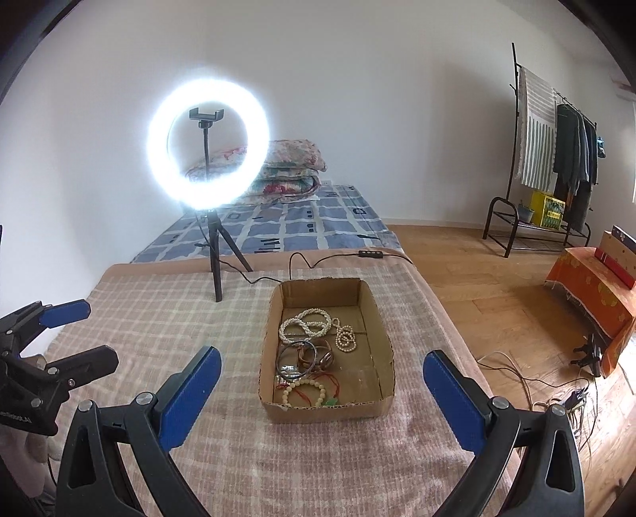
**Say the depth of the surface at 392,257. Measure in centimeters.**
Roughly 67.8 centimeters.

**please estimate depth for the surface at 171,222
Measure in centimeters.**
I'd say 107.8 centimeters.

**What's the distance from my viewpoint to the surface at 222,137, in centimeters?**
139.5 centimeters, roughly.

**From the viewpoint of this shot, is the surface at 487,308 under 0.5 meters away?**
No.

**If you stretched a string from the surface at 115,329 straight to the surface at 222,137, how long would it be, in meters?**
About 1.473 meters apart.

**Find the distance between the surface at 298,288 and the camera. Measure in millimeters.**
477 millimeters from the camera.

